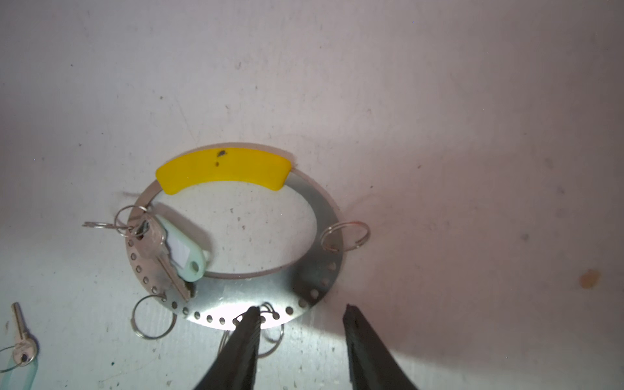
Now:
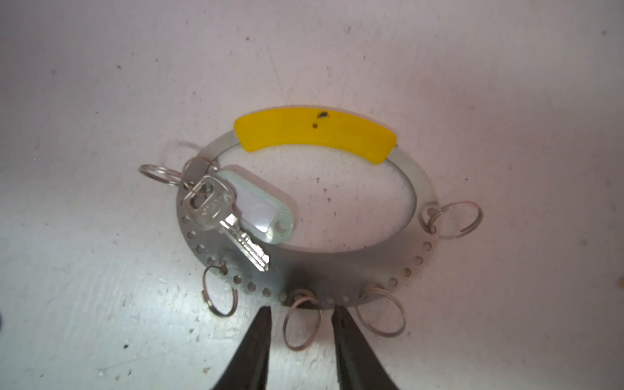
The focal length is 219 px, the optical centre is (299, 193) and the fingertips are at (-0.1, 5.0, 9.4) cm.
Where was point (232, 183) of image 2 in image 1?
[162, 223]
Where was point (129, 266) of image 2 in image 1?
[107, 299]
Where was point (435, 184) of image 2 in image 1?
[337, 198]
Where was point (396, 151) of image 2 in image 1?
[293, 175]
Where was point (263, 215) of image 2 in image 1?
[182, 253]
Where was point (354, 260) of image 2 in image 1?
[271, 280]
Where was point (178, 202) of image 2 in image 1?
[127, 244]
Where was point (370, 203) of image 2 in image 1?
[280, 225]
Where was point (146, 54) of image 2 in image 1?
[94, 129]
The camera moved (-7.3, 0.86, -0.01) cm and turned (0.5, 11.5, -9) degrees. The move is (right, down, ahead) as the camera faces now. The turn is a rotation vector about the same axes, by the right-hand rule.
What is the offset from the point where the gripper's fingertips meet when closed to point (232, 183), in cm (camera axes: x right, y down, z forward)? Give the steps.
Same point in image 1: (162, 223)
Lens distortion: small
With the camera's turn undone = (162, 223) rotated by (-0.5, -11.5, 9) degrees = (87, 201)
Shift in x = 87 − 232 = -145 px
Pixels from centre = 87 − 299 = -212 px
Depth = (focal length × move right − pixels from centre × move ahead) / shift = (219 × (-7.3) − (-212) × (-0.01)) / (-145) = (-1598.7 − 2.12) / (-145) = -1600.82 / (-145) = 11.0 cm
Right of the camera = (x − centre x) × depth / focal length = (232 − 299) × 11.0 / 219 = -3.4 cm
Down from the camera = (y − centre y) × depth / focal length = (183 − 193) × 11.0 / 219 = -0.5 cm
Offset = (right, down, depth) − fingertips = (-3.4, -0.5, 11.0) − (-0.1, 5.0, 9.4) = (-3.3, -5.5, 1.6) cm
Between the fingers? no
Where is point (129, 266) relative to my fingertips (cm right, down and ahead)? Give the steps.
Same point in image 1: (107, 299)
Lens distortion: small
With the camera's turn undone = (107, 299) rotated by (-0.5, -11.5, 9) degrees = (-10, 285)
Shift in x = -10 − 129 = -139 px
Pixels from centre = -10 − 299 = -309 px
Depth = (focal length × move right − pixels from centre × move ahead) / shift = (219 × (-7.3) − (-309) × (-0.01)) / (-139) = (-1598.7 − 3.09) / (-139) = -1601.79 / (-139) = 11.5 cm
Right of the camera ≈ -8.9 cm
Down from the camera ≈ 3.6 cm
Offset = (right, down, depth) − fingertips = (-8.9, 3.6, 11.5) − (-0.1, 5.0, 9.4) = (-8.8, -1.4, 2.1) cm
Between the fingers? no
